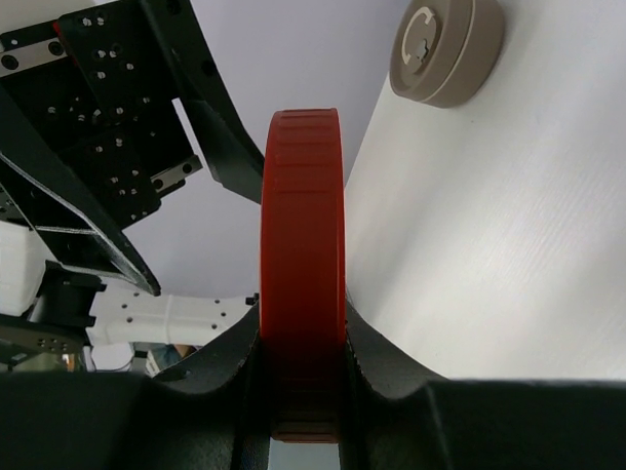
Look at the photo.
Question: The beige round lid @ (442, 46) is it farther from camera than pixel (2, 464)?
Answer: Yes.

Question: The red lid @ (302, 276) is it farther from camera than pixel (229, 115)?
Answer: No.

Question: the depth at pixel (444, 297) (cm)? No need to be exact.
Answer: 40 centimeters from the camera.

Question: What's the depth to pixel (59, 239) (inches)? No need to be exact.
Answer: I'd estimate 8 inches.

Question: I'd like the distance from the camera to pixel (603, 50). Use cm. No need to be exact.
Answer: Approximately 28 centimeters.

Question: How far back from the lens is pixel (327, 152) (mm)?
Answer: Around 106 millimeters.

